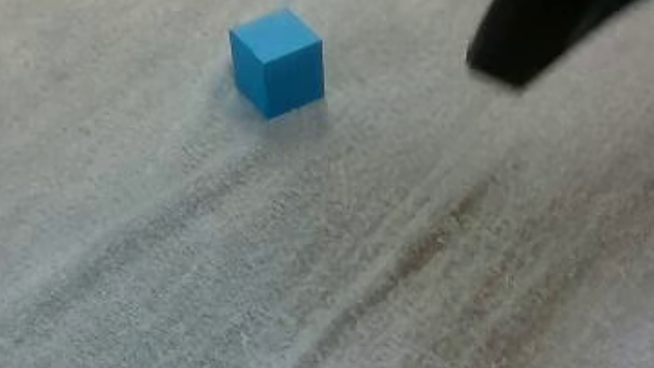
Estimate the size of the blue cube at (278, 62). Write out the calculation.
Actual size ≈ 5.2 cm
Edges: (262, 19), (295, 105)
Size in pixels = √((295 − 262)² + (105 − 19)²) = 92 px
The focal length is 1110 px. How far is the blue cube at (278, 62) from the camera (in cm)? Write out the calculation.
Depth = focal length × actual size ÷ size in pixels = 1110 × 5.2 ÷ 92 = 62.7 cm
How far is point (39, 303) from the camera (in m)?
0.562
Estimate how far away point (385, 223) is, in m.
0.590
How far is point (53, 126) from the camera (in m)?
0.644
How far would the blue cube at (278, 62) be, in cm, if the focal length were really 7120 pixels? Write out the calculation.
Depth = focal length × actual size ÷ size in pixels = 7120 × 5.2 ÷ 92 = 402.4 cm
